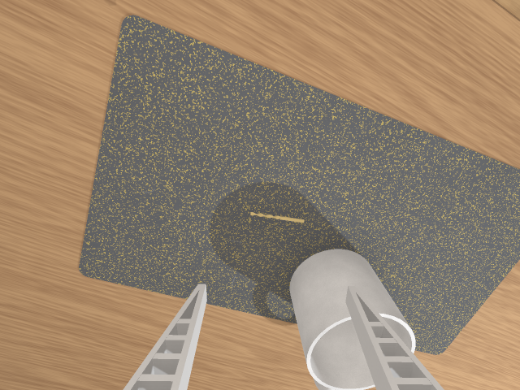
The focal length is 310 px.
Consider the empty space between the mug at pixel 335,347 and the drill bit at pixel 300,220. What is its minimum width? 3.9 cm.
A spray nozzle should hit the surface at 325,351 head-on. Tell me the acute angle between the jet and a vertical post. 90°.
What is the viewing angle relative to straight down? 25°.
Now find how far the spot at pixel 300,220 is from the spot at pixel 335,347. 12.9 cm.
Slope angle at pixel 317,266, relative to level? 90°.
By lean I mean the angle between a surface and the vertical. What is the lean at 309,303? 0°.
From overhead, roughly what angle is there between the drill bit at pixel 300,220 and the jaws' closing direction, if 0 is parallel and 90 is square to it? 10°.
